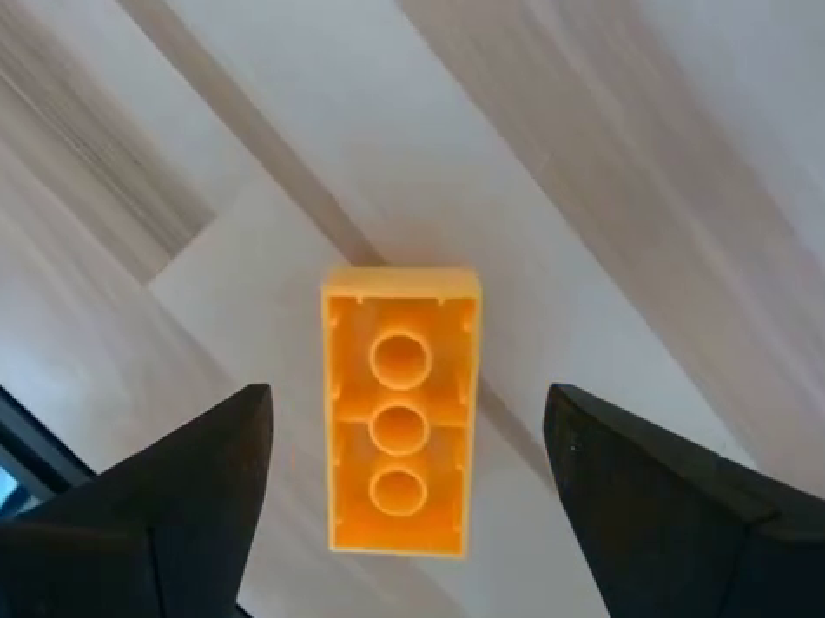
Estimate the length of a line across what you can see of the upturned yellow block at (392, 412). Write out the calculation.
True size: about 2.9 cm
Edges: (327, 412), (473, 412)
Size in pixels = 473 - 327 = 146 px
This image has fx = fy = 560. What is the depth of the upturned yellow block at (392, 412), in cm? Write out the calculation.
Distance = focal length * true size / size in pixels = 560 * 2.9 / 146 = 11.1 cm
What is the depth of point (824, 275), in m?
0.122
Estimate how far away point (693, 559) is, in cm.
6.5
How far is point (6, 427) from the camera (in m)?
0.156
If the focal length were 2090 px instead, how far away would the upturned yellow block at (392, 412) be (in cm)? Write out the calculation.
Distance = focal length * true size / size in pixels = 2090 * 2.9 / 146 = 41.5 cm
